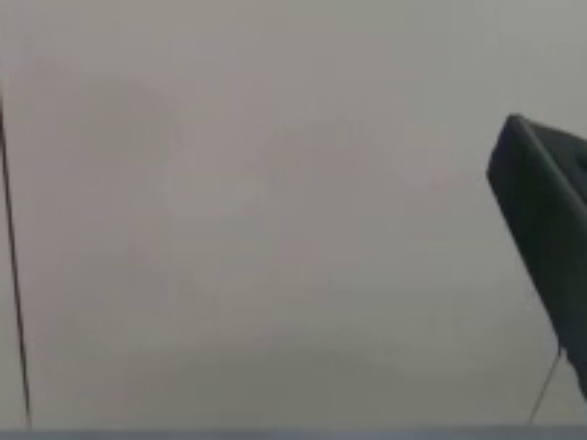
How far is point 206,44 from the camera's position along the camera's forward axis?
0.546 meters

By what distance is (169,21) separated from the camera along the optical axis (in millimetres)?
531

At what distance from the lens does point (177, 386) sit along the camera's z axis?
29.11 inches

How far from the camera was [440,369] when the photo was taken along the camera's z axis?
2.550 feet

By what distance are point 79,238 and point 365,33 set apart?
226 millimetres

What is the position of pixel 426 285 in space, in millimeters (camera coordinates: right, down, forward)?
(90, 46, 710)

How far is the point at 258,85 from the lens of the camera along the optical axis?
22.47 inches

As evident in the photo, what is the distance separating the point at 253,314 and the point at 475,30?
0.254m

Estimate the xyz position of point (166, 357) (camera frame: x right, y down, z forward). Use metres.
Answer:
(-0.097, 0.104, 0.714)

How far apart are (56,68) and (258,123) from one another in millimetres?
131

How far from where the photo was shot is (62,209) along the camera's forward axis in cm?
60.4

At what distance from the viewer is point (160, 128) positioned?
57.8cm

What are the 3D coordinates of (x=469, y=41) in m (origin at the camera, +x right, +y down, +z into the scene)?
(0.099, -0.104, 0.581)

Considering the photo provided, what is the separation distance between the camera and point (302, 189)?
631mm

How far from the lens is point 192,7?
529 millimetres

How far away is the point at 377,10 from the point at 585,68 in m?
0.139

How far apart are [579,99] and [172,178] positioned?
0.834 ft
